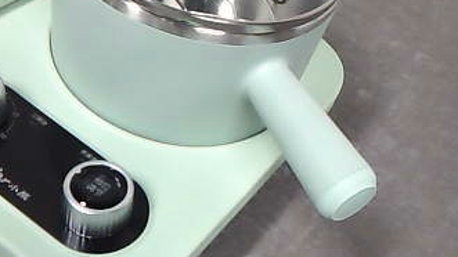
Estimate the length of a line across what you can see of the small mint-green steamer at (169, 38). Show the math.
True span ~ 15.2 cm
Edge pixels: (53, 53), (328, 19)
Span in pixels = sqrt((328 - 53)**2 + (53 - 19)**2) = 277 px
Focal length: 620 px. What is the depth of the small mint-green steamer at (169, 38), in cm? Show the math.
Distance = focal length * true span / span in pixels = 620 * 15.2 / 277 = 34.0 cm
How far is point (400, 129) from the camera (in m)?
0.49
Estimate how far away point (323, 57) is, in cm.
42.2
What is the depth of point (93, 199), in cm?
29.3
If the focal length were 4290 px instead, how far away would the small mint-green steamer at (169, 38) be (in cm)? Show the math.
Distance = focal length * true span / span in pixels = 4290 * 15.2 / 277 = 235.4 cm
